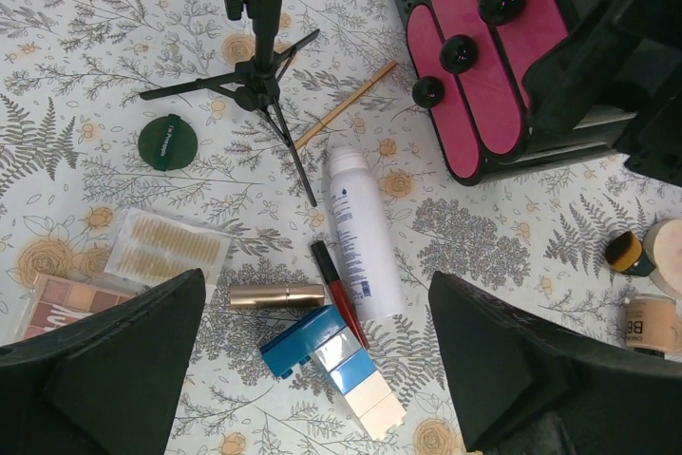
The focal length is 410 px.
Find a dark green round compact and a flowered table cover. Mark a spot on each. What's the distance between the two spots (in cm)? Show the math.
Dark green round compact: at (166, 141), depth ≈ 36.3 cm
Flowered table cover: at (32, 169), depth ≈ 34.8 cm
Difference across the image ≈ 11.4 cm
Depth difference = 36.3 - 34.8 = 1.5 cm
Distance = √(difference across the image² + depth difference²) = √(11.4² + 1.5²) = 11.5 cm
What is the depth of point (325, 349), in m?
0.296
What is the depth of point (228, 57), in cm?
40.3
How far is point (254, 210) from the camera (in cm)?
37.5
